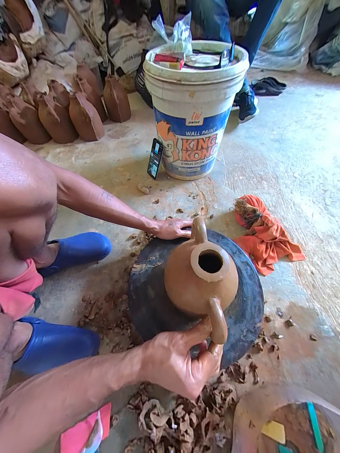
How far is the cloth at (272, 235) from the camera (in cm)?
52.5
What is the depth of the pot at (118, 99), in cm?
93.3
